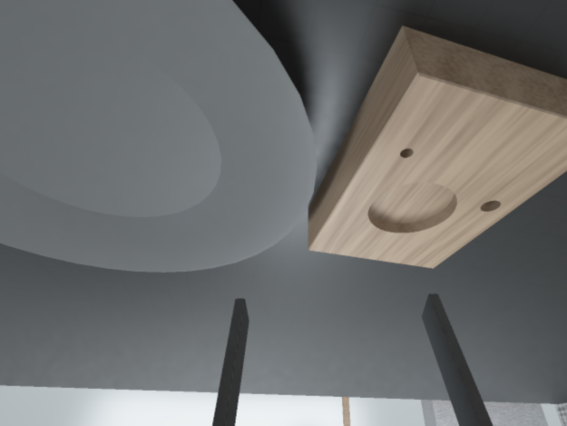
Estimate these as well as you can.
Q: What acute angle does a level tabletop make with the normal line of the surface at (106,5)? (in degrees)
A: 68°
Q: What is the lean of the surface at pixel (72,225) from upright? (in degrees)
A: 68°
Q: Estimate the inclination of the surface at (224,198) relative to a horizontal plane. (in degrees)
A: 23°
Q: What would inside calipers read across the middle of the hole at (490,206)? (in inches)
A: 0.3 inches
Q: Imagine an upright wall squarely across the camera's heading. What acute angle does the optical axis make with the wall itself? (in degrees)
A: 55°
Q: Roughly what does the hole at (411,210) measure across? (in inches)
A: 1.4 inches
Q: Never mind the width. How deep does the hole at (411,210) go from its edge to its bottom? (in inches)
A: 0.2 inches
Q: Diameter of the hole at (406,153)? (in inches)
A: 0.2 inches
